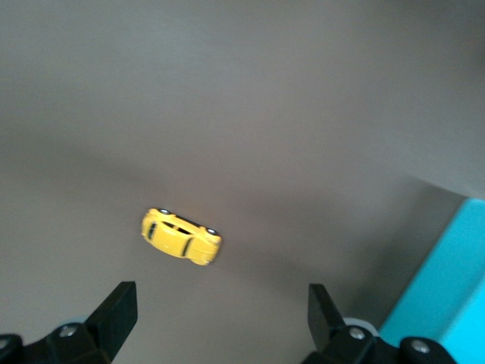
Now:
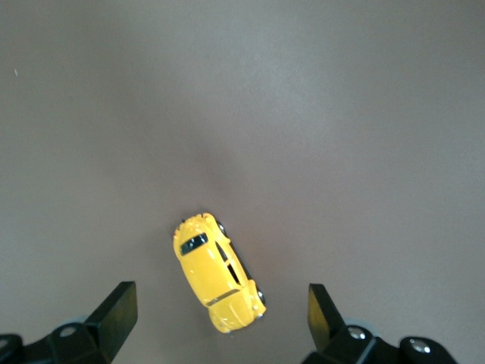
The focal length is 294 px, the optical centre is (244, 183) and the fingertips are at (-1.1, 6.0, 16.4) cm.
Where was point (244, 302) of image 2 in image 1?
[202, 241]
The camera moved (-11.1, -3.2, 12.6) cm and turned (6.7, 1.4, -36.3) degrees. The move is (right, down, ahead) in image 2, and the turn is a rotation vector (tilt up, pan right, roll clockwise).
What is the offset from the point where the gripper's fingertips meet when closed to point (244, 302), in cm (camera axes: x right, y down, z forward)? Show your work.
Same point in image 1: (202, 241)
Lens distortion: small
Corrected for the turn = (202, 241) rotated by (-6.7, -1.4, 36.3) degrees = (156, 236)
Parallax in x = 156 - 244 = -88 px
Pixels from centre = 156 - 244 = -88 px
Depth = (focal length × move right - pixels from centre × move ahead) / parallax = (294 × (-11.1) - (-88) × 12.6) / (-88) = (-3263.4 - (-1108.8)) / (-88) = -2154.6 / (-88) = 24.5 cm
Right of the camera = (x - centre x) × depth / focal length = (244 - 244) × 24.5 / 294 = 0.0 cm
Down from the camera = (y - centre y) × depth / focal length = (302 - 183) × 24.5 / 294 = 9.9 cm
From the fingertips = (right, down, depth) - fingertips = (0.0, 9.9, 24.5) - (-1.1, 6.0, 16.4) = (1.1, 3.9, 8.1) cm
Between the fingers? no
